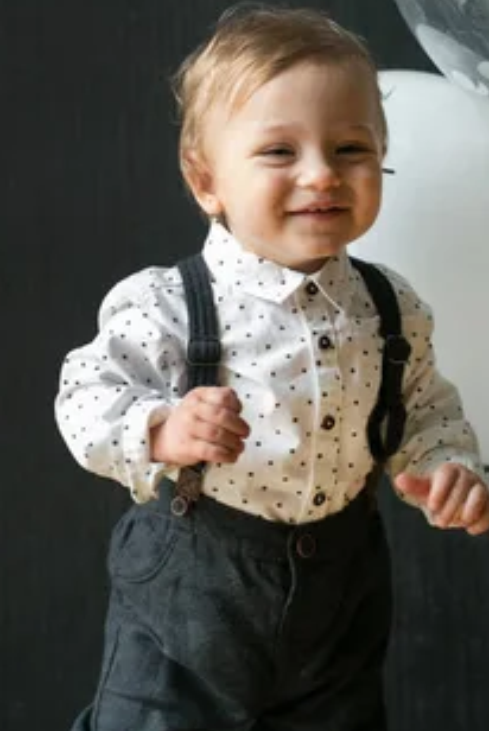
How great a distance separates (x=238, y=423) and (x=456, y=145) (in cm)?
41

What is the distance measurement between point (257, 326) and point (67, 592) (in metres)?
0.65

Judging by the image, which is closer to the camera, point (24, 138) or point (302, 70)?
point (302, 70)

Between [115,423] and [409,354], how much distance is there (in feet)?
0.88

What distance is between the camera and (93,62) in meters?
1.98

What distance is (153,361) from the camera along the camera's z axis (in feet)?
4.77

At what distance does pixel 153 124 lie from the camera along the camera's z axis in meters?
1.98

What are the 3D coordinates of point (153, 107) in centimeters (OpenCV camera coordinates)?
(-10, -27, 198)

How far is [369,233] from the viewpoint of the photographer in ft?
5.36

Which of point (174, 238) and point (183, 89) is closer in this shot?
point (183, 89)

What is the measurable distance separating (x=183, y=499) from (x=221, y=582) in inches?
2.8

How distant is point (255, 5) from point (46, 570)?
63 centimetres

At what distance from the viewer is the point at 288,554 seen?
4.88 ft

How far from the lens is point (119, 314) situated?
4.85 ft

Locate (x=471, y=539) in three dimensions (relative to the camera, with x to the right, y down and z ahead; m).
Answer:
(0.24, 0.18, 2.02)

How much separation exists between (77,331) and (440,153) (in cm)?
54

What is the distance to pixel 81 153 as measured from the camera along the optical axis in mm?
1983

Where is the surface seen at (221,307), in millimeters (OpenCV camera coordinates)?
(-18, -45, 1478)

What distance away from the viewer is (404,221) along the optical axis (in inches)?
63.4

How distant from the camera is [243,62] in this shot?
1457 mm

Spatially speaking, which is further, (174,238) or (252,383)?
(174,238)
